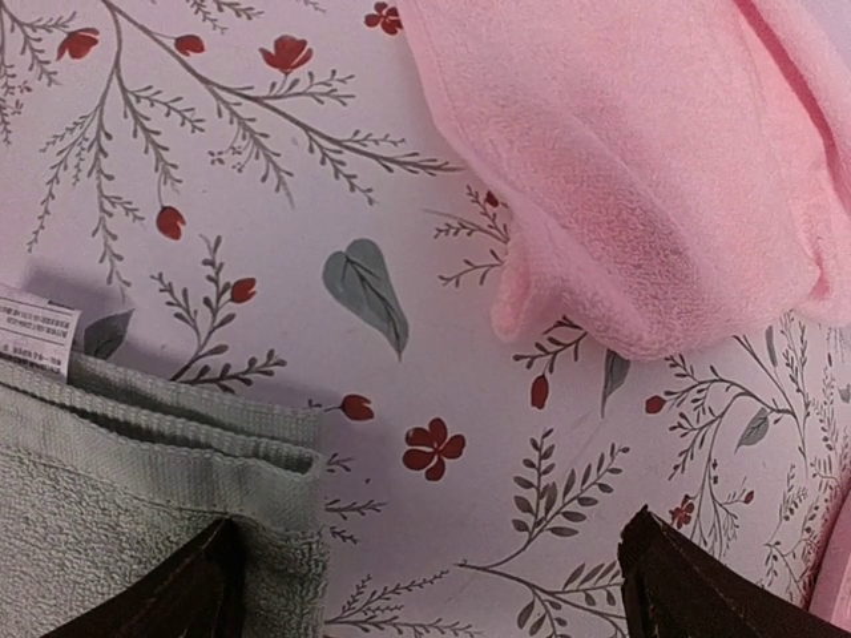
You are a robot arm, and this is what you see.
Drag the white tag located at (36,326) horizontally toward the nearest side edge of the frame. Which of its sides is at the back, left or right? right
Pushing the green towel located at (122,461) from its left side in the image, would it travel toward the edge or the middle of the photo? the middle
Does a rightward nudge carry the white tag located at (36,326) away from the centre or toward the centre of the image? toward the centre
